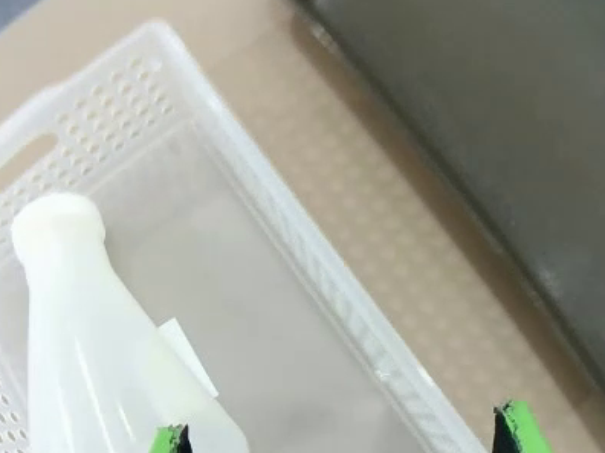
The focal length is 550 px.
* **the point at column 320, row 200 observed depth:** 308 millimetres.
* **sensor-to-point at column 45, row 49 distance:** 363 millimetres.
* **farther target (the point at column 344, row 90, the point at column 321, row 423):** The point at column 344, row 90.
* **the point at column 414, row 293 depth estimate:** 290 millimetres.
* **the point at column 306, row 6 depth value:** 328 millimetres.
